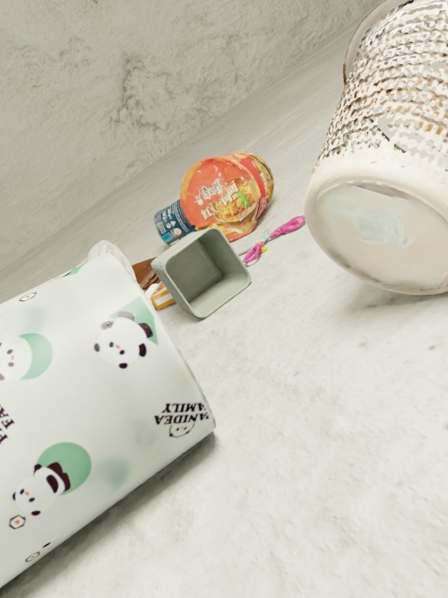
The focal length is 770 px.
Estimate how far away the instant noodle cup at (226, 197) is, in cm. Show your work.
Endpoints: (179, 194), (273, 194)
Real size ≈ 15.2 cm
Size in the image = 273 − 179 = 94 px
Distance from the camera = focal length × real size ÷ size in the image = 770 × 15.2 ÷ 94 = 124.5 cm
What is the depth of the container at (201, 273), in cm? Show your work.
Endpoints: (179, 240), (225, 303)
Real size ≈ 10.4 cm
Size in the image = √((225 − 179)² + (303 − 240)²) = 78 px
Distance from the camera = focal length × real size ÷ size in the image = 770 × 10.4 ÷ 78 = 102.7 cm
